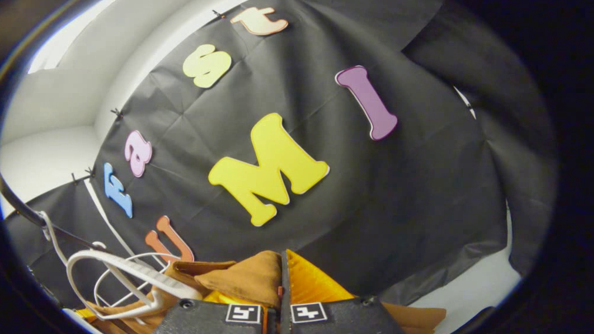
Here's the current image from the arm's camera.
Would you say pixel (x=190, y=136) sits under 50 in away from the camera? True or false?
true
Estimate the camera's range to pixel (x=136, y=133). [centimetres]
63.6 cm
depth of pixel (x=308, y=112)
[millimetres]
585 mm
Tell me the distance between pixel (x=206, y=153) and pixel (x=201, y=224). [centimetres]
31.1 cm
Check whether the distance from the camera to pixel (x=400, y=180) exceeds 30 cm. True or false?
true
